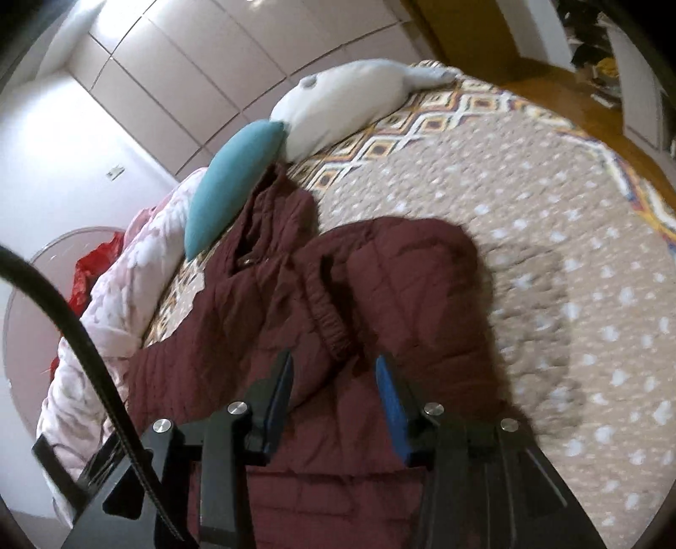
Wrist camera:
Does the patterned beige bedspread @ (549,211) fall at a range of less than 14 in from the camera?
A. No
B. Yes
B
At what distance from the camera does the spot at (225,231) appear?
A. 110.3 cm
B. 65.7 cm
B
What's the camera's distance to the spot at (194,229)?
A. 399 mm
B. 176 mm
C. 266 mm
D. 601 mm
D
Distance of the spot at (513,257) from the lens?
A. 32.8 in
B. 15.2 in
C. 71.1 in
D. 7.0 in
D
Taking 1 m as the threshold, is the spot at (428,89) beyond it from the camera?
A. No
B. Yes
A
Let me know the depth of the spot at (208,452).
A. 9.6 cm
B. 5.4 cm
B
